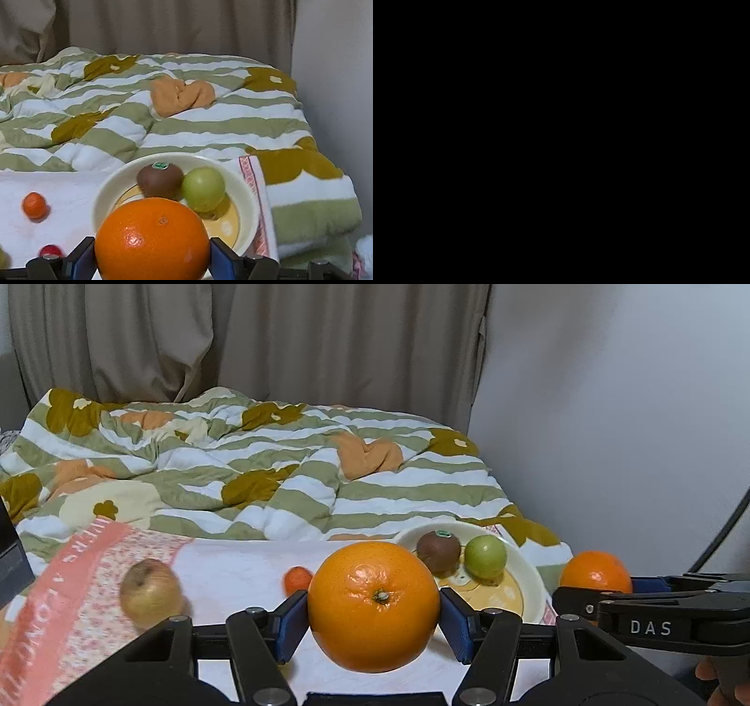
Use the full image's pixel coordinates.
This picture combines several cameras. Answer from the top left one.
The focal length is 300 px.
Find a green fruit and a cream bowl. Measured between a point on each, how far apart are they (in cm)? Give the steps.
Green fruit: pixel (203, 188), depth ≈ 34.9 cm
Cream bowl: pixel (242, 214), depth ≈ 35.5 cm
Offset across the image ≈ 6.0 cm
Depth offset = 35.5 - 34.9 = 0.6 cm
Distance = √(offset across the image² + depth offset²) = √(6.0² + 0.6²) = 6.0 cm
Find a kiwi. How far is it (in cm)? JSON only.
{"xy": [159, 180], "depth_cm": 37.3}
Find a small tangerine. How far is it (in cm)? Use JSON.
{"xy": [34, 204], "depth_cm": 38.0}
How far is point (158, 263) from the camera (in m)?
0.114
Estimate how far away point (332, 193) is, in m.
0.488
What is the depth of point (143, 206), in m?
0.130
